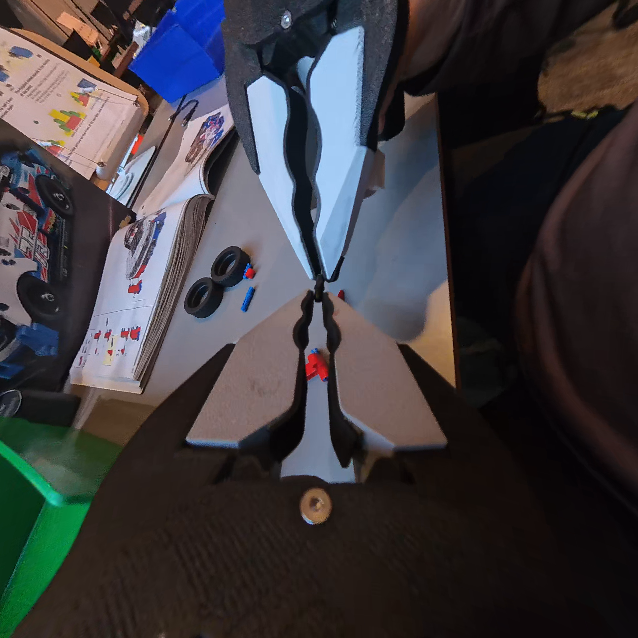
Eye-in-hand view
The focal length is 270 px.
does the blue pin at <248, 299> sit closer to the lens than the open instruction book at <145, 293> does Yes
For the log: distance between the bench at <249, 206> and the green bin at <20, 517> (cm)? That's roughly 40.5 cm.
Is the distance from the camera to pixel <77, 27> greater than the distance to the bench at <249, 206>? Yes
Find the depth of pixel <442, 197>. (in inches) I'd estimate 7.6 in.
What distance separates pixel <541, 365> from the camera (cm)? That's 17.9 cm.
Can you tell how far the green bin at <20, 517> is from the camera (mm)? Around 272 mm.
